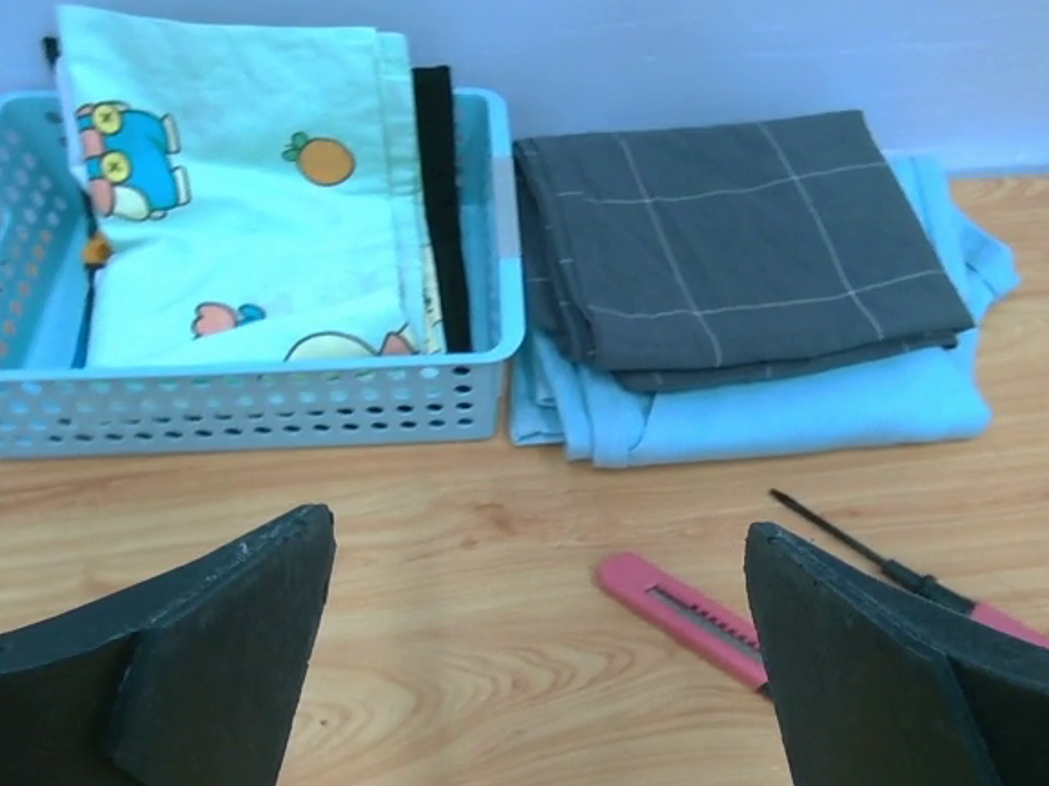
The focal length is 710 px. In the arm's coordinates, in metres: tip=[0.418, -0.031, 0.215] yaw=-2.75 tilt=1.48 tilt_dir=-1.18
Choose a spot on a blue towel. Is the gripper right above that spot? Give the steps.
Blue towel: pixel (921, 394)
Going straight down, the gripper lands at: (527, 739)
Error right in the picture ≈ 0.210 m
Error up in the picture ≈ 0.177 m
Picture right, in the arm's axes = (cos(yaw), sin(yaw)) = (cos(-2.75), sin(-2.75)) = (-0.924, -0.382)
Picture up, in the arm's axes = (-sin(yaw), cos(yaw)) = (0.382, -0.924)
Move = error right × picture right + error up × picture up = 0.210 × (-0.924, -0.382) + 0.177 × (0.382, -0.924) = (-0.126, -0.244) m
Target = tip + move = (0.418, -0.031) + (-0.126, -0.244) = (0.292, -0.275) m
Distance to move = √((-0.126)² + (-0.244)²) = 0.275 m
Lined up (within 0.02 m)? 0.275 ≥ 0.02, so no
